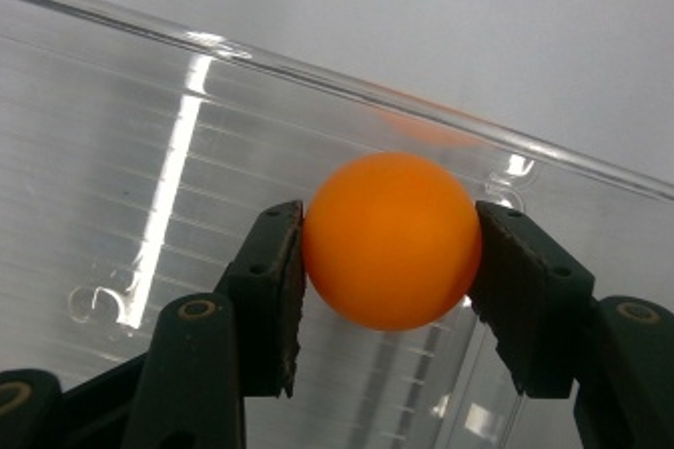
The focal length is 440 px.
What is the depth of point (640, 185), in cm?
14.9
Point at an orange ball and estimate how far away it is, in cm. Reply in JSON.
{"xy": [390, 221], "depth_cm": 7.9}
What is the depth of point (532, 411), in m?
0.159
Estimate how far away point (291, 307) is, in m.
0.082
